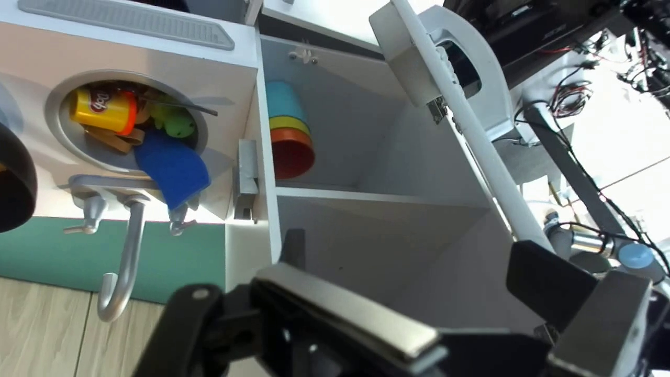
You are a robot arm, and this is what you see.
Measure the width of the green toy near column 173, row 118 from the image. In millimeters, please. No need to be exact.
35
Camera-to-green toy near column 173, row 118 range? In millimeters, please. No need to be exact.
445
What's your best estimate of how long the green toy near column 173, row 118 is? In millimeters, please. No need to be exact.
51
